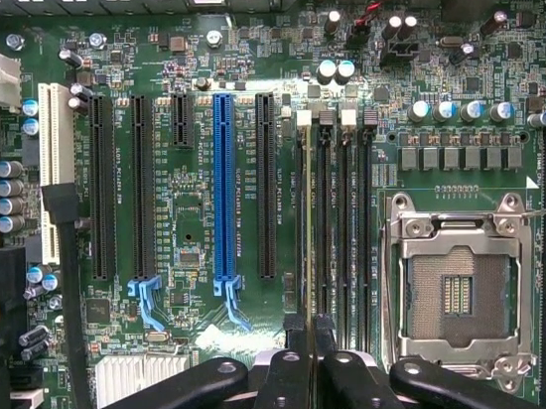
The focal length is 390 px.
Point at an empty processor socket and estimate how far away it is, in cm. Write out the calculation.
Pixel: (455, 287)
Edge pixels: (387, 292), (531, 292)
Size in pixels = 531 - 387 = 144 px
True size: about 7.3 cm
Depth = focal length * true size / size in pixels = 390 * 7.3 / 144 = 19.8 cm
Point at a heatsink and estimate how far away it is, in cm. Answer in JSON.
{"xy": [137, 376], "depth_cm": 19.1}
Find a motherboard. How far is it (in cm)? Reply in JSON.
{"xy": [197, 204], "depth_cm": 19.7}
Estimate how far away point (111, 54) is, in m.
0.195
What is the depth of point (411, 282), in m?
0.195
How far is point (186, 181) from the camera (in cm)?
19.7
